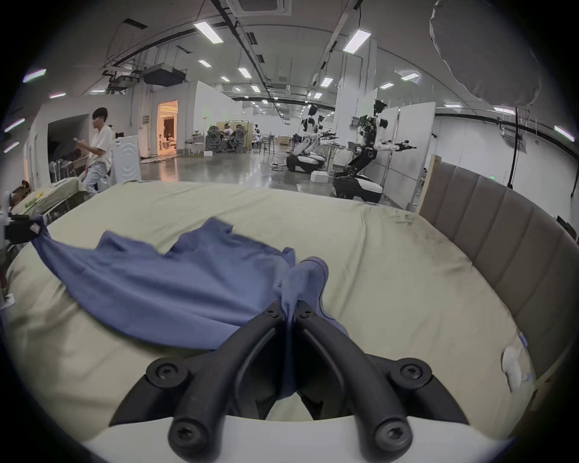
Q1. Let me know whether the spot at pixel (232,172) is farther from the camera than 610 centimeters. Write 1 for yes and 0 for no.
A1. 0

